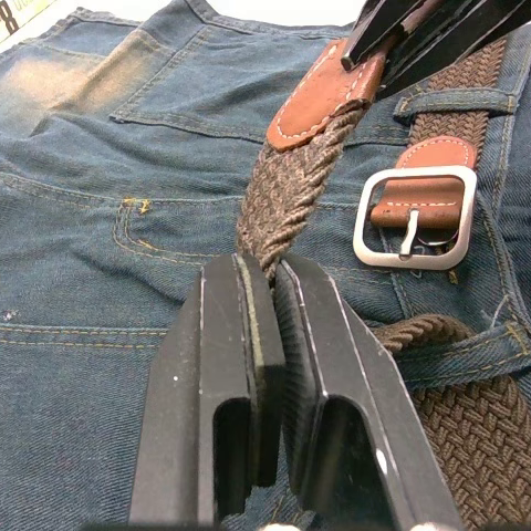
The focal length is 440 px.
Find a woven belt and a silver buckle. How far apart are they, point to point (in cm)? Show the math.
Woven belt: at (506, 476), depth ~ 11.9 cm
Silver buckle: at (404, 260), depth ~ 17.3 cm
Difference across the image ~ 6.1 cm
Depth difference = 17.3 - 11.9 = 5.4 cm
Straight-line distance = sqrt(difference across the image**2 + depth difference**2) = sqrt(6.1**2 + 5.4**2) = 8.1 cm
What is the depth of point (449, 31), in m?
0.117
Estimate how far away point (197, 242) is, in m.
0.209
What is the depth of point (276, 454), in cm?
6.8
